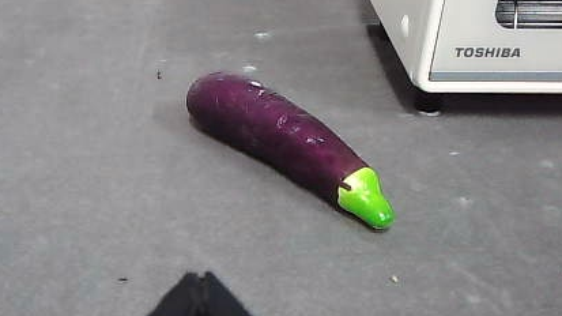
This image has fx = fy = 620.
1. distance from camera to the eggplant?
Close to 39.0 centimetres.
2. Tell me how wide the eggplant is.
That'd be about 3.6 centimetres.
